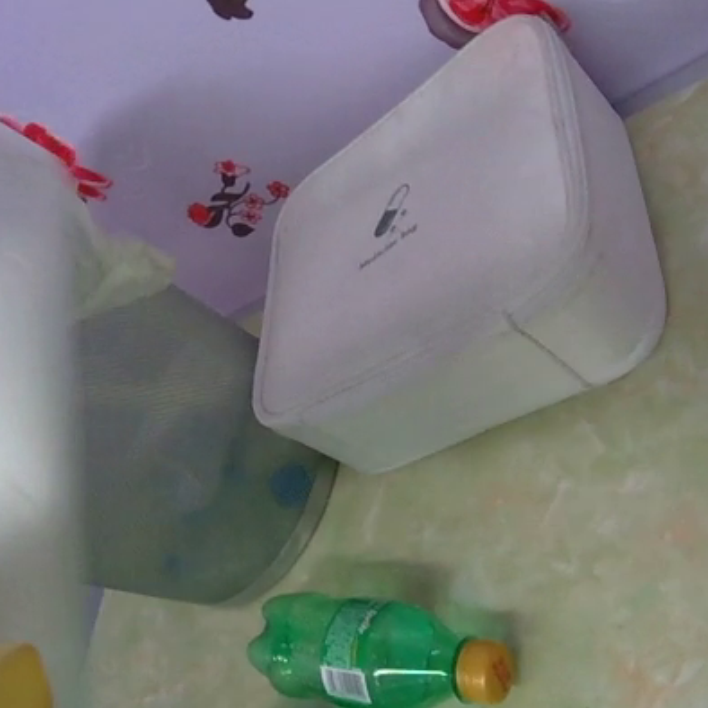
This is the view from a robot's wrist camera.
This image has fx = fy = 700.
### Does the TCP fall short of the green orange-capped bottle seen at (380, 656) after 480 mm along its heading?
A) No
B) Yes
A

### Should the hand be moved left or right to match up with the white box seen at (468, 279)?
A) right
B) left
A

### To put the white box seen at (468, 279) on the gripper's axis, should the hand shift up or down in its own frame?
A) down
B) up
A

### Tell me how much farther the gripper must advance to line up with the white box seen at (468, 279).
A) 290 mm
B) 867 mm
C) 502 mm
A

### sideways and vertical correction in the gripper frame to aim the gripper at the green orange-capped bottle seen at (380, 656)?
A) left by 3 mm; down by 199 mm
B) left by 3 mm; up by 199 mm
A

